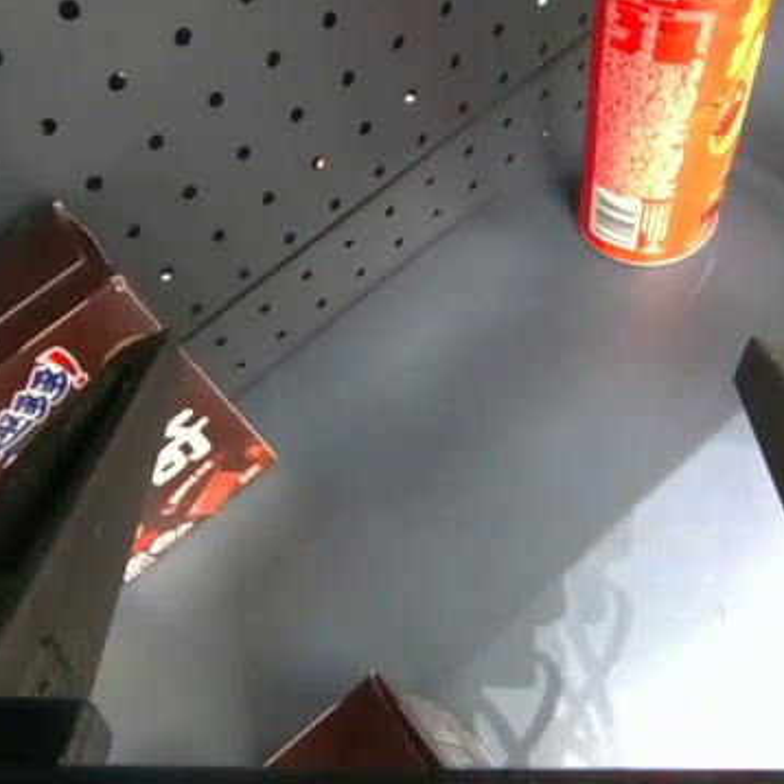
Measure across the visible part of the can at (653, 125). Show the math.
True size ~ 5.7 cm
Edges: (587, 120), (738, 133)
Size in pixels = sqrt((738 - 587)**2 + (133 - 120)**2) = 152 px
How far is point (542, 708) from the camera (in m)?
0.27
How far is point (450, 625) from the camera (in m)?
0.29
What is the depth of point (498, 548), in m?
0.30
